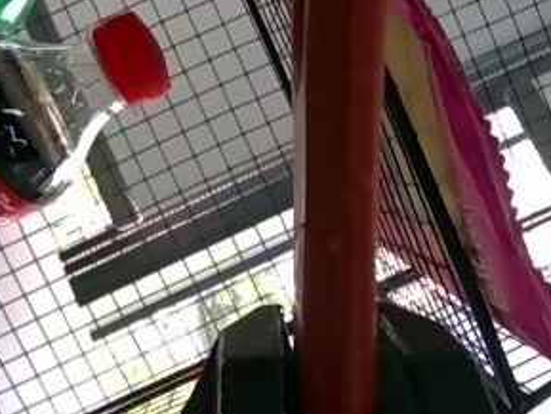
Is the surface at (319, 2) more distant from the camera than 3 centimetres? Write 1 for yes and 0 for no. 1
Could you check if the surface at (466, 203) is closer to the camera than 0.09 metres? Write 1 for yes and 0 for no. 0
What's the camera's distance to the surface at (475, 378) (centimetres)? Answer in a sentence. The z-distance from the camera to the surface at (475, 378) is 7.5 centimetres.
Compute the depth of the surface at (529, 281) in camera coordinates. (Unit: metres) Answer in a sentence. The depth of the surface at (529, 281) is 0.175 metres.
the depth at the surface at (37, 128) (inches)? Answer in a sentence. The camera is separated from the surface at (37, 128) by 9.4 inches.
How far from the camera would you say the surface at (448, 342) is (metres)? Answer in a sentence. The surface at (448, 342) has a depth from the camera of 0.081 metres.
